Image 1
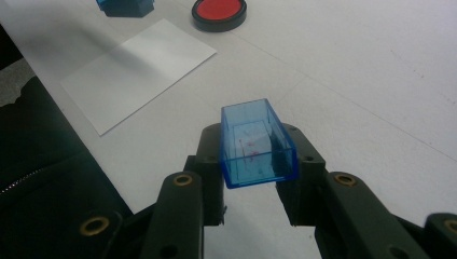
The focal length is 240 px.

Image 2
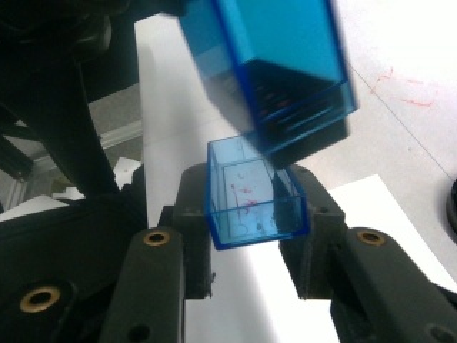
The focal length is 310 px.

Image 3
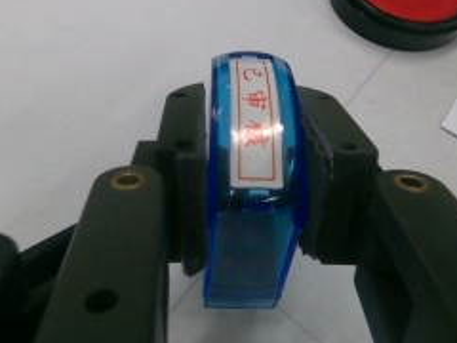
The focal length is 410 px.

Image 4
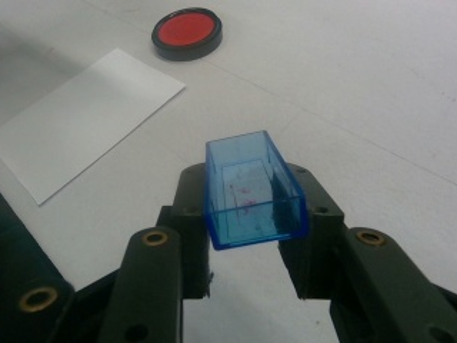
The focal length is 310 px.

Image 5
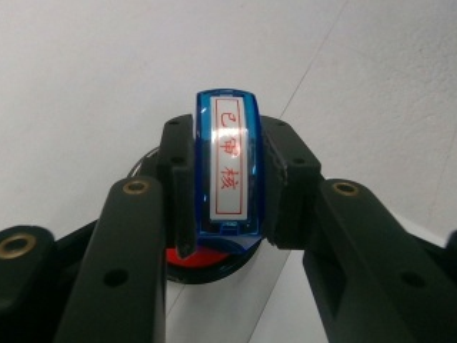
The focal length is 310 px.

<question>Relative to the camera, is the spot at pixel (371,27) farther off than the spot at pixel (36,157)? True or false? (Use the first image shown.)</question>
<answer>True</answer>
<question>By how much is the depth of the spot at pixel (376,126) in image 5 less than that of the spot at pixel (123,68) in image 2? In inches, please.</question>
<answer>42.4 in</answer>
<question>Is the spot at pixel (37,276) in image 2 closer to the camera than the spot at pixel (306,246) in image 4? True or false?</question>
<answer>False</answer>
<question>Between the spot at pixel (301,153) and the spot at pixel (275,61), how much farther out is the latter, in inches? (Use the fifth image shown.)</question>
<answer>4.1 in</answer>
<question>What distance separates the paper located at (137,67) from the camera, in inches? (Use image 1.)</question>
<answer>10.3 in</answer>
